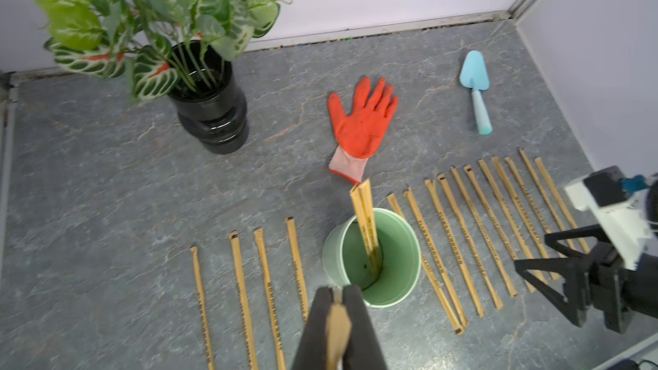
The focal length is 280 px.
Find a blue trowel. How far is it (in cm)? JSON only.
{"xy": [474, 79], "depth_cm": 64.8}
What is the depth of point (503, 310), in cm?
49.0
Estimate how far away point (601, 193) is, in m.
0.291
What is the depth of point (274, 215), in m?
0.485
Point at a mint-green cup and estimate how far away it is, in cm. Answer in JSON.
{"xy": [406, 263], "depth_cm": 38.0}
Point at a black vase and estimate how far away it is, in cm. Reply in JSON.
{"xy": [202, 118], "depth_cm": 38.4}
